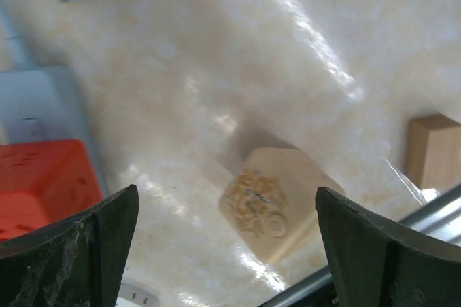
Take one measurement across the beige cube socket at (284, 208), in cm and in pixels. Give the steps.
Real size ≈ 6.0 cm
Edges: (243, 167), (313, 237)
Apparent size = √((313 - 243)² + (237 - 167)²) = 99 px
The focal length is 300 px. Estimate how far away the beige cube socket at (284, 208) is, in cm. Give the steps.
Depth = focal length × real size / apparent size = 300 × 6.0 / 99 = 18.2 cm
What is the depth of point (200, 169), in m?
0.24
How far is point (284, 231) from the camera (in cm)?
16.9
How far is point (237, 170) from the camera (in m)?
0.24
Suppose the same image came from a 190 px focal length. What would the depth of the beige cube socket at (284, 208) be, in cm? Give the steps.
Depth = focal length × real size / apparent size = 190 × 6.0 / 99 = 11.5 cm
